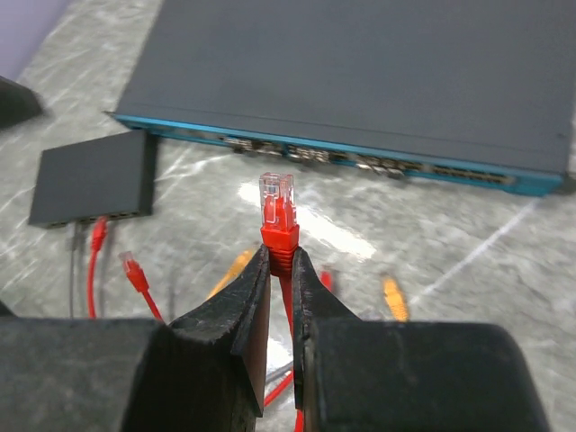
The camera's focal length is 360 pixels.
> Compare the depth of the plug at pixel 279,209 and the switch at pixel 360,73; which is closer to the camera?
The plug is closer.
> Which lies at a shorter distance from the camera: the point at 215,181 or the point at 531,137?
Pretty sure it's the point at 531,137.
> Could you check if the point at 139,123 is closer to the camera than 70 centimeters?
Yes.
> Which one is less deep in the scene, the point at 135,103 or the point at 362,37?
It looks like the point at 362,37 is nearer.
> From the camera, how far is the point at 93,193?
Approximately 40.4 centimeters.
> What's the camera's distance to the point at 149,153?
About 41.2 centimeters.
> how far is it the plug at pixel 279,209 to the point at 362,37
~27.3 centimeters
